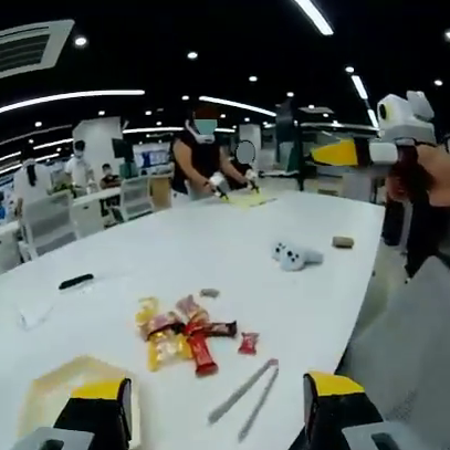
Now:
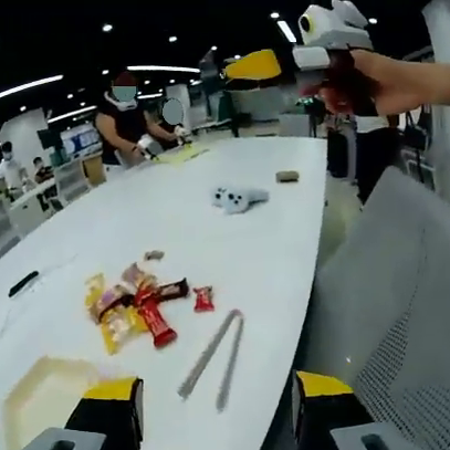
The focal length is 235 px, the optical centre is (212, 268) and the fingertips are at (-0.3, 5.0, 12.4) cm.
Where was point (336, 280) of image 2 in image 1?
[367, 348]
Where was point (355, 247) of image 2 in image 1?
[391, 320]
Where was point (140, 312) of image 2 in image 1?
[189, 341]
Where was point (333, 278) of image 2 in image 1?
[365, 346]
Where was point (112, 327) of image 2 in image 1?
[159, 348]
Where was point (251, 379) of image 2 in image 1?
[273, 421]
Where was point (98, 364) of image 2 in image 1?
[137, 376]
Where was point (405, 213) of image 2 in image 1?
[436, 302]
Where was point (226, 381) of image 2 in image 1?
[251, 417]
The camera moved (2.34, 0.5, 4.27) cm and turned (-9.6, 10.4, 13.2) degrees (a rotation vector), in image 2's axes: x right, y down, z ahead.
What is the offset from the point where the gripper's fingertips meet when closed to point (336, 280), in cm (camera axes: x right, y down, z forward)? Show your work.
In image 1: (367, 348)
Lens distortion: too large to triangulate
Depth ~ 30.6 cm
Right of the camera ~ 18.1 cm
Down from the camera ~ 1.6 cm
Offset = (right, down, depth) - fingertips = (18.1, 1.6, 30.6) - (-0.3, 5.0, 12.4) = (18.4, -3.4, 18.2) cm
Between the fingers? no
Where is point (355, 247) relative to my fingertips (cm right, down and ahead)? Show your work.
In image 1: (391, 320)
Lens distortion: too large to triangulate
Depth ~ 27.2 cm
Right of the camera ~ 19.3 cm
Down from the camera ~ -2.9 cm
Offset = (right, down, depth) - fingertips = (19.3, -2.9, 27.2) - (-0.3, 5.0, 12.4) = (19.6, -7.9, 14.8) cm
Between the fingers? no
